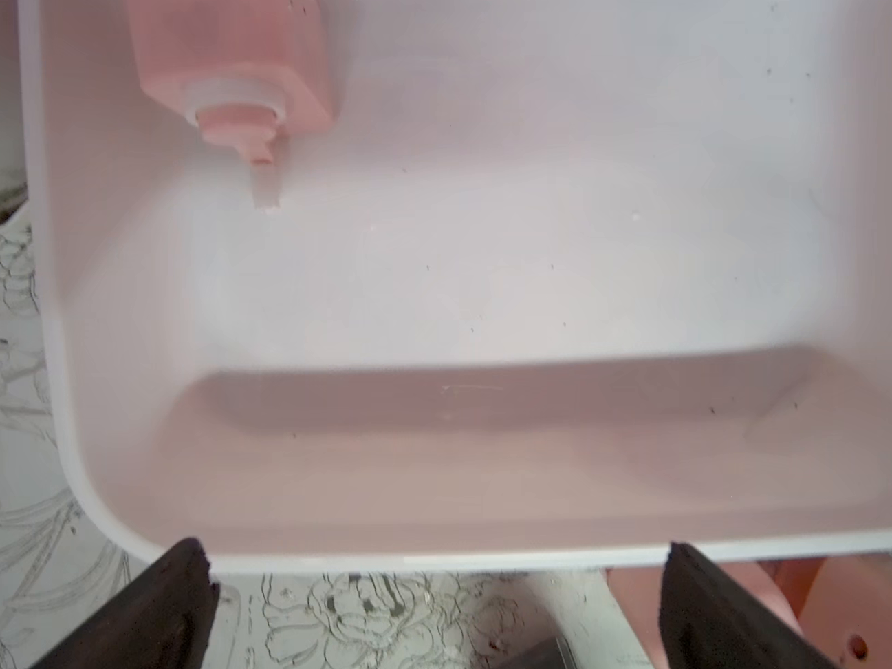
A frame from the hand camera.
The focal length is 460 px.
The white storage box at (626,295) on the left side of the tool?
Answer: no
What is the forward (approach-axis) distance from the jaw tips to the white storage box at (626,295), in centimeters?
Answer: around 14.3 centimeters
